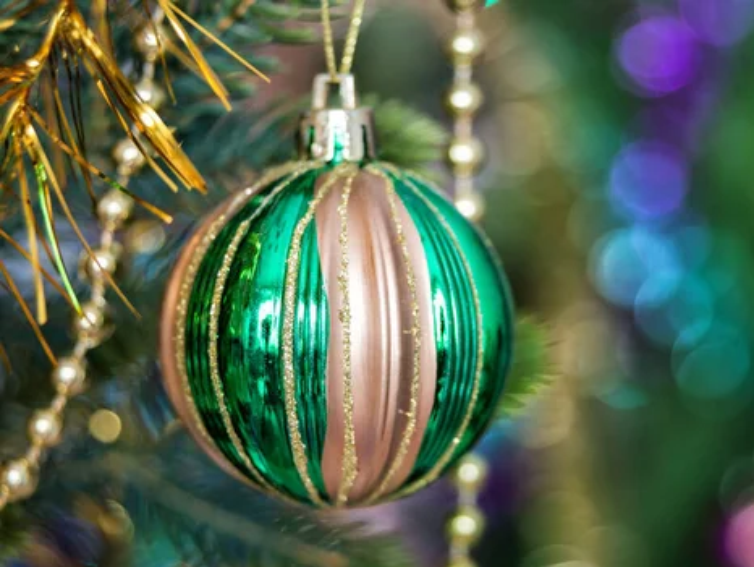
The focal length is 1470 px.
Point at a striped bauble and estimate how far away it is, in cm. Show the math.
Position in the image: (337, 334)
Endpoints: (162, 366), (508, 302)
Apparent size = √((508 − 162)² + (366 − 302)²) = 352 px
True size ≈ 6.0 cm
Depth = focal length × true size / apparent size = 1470 × 6.0 / 352 = 25.1 cm
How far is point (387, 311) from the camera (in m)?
0.247
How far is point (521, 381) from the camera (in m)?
0.295
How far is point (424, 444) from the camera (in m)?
0.257
